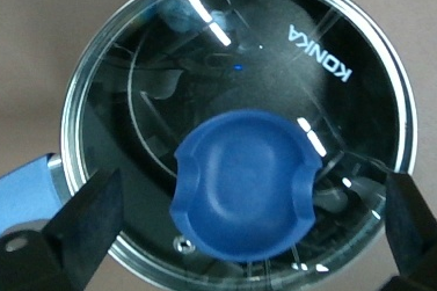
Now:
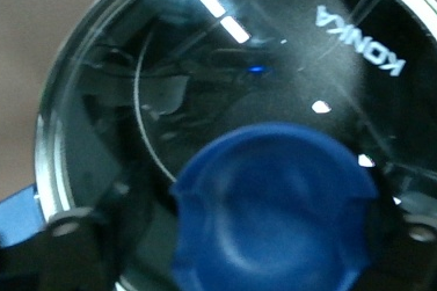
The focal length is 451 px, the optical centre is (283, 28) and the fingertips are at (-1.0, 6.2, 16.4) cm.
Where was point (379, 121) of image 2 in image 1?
[332, 115]
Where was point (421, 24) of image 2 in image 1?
[368, 43]
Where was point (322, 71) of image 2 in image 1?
[289, 73]
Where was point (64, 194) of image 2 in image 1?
[80, 159]
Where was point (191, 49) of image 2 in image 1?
[186, 49]
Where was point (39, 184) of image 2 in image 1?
[63, 151]
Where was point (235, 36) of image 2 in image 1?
[224, 42]
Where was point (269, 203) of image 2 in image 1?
[244, 168]
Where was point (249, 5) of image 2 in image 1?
[238, 20]
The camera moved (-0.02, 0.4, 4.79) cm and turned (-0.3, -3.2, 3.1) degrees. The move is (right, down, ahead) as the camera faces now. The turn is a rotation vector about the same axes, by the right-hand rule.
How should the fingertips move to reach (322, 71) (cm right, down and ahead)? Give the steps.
Match in image 1: (289, 73)
Lens distortion: small
With the camera's turn undone = (289, 73) rotated by (0.3, 3.2, -3.1) degrees = (317, 70)
Disparity in x = 317 - 322 = -5 px, too small to triangulate
Estimated depth ≈ 17.9 cm
Right of the camera = (x - centre x) * depth / focal length = (322 - 283) * 17.9 / 451 = 1.5 cm
Down from the camera = (y - centre y) * depth / focal length = (71 - 28) * 17.9 / 451 = 1.7 cm
Offset = (right, down, depth) - fingertips = (1.5, 1.7, 17.9) - (-1.0, 6.2, 16.4) = (2.5, -4.5, 1.5) cm
Would closing now pinch that exact spot? no
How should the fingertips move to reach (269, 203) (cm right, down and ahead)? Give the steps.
Match in image 1: (244, 168)
Lens distortion: small
With the camera's turn undone = (244, 168) rotated by (0.3, 3.2, -3.1) degrees = (277, 166)
Disparity in y = 166 - 203 = -37 px
Pixels from centre = 166 - 28 = 138 px
Depth = (focal length * move down - pixels from centre * move ahead) / disparity = (451 * 0.4 - 138 * 4.79) / (-37) = (180.4 - 661.02) / (-37) = -480.62 / (-37) = 13.0 cm
Right of the camera = (x - centre x) * depth / focal length = (269 - 283) * 13.0 / 451 = -0.4 cm
Down from the camera = (y - centre y) * depth / focal length = (203 - 28) * 13.0 / 451 = 5.0 cm
Offset = (right, down, depth) - fingertips = (-0.4, 5.0, 13.0) - (-1.0, 6.2, 16.4) = (0.6, -1.2, -3.4) cm
Would closing now pinch that exact spot? maybe
